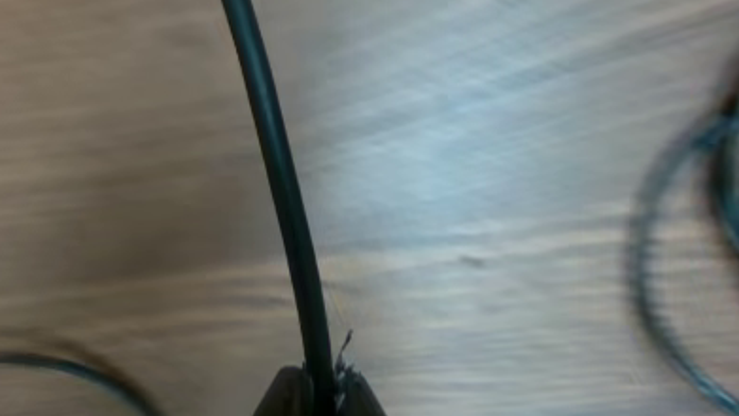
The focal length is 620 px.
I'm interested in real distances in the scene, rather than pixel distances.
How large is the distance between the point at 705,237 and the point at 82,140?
0.762 feet

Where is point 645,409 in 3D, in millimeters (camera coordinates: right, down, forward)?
(101, 74, 236)

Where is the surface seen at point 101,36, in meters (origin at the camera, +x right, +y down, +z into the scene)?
(-0.098, -0.063, 0.216)

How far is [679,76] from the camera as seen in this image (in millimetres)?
232

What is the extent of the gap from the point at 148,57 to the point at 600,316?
19.1 cm

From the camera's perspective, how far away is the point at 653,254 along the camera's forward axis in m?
0.234

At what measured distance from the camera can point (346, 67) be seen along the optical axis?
223 mm

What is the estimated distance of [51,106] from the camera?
21.6cm

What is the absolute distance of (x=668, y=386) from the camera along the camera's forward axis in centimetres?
23.6

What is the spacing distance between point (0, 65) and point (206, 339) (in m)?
0.126

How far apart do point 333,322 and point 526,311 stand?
7.1 centimetres

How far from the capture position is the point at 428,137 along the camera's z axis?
0.741 feet

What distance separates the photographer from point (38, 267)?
0.217 metres

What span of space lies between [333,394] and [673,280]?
19.0cm

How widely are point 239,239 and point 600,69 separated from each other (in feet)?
0.481

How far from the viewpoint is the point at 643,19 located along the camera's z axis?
230 millimetres

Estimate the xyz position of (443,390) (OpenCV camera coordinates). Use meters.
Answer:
(0.027, 0.067, 0.230)

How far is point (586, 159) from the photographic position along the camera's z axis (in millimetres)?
230
